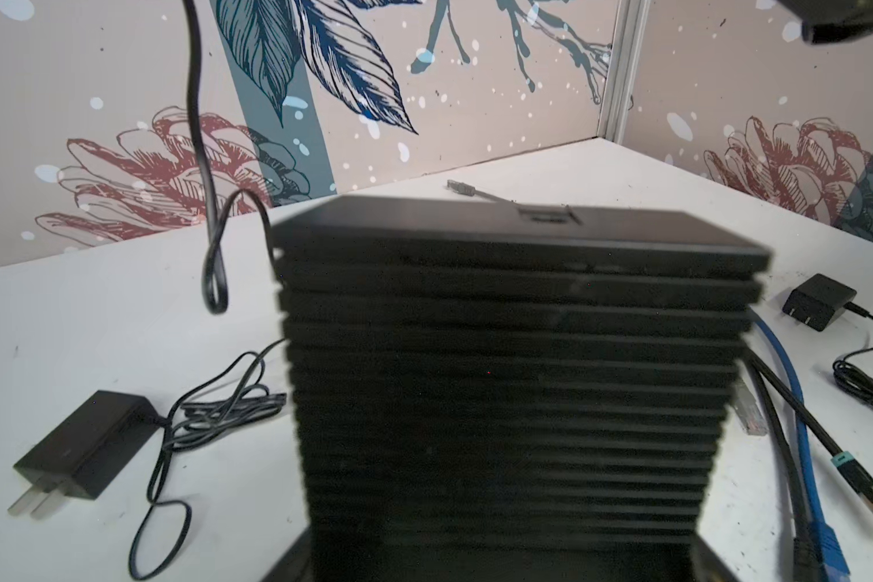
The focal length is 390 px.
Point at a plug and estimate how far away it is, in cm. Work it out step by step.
Location: (86, 451)
Edges: (53, 428), (106, 487)
Span in pixels = √((106 - 53)² + (487 - 428)²) = 79 px
Actual span ≈ 4.2 cm
Distance = focal length · actual span / span in pixels = 390 · 4.2 / 79 = 20.7 cm
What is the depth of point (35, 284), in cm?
35.9
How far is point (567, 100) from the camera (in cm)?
75.3
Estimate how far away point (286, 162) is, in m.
0.53
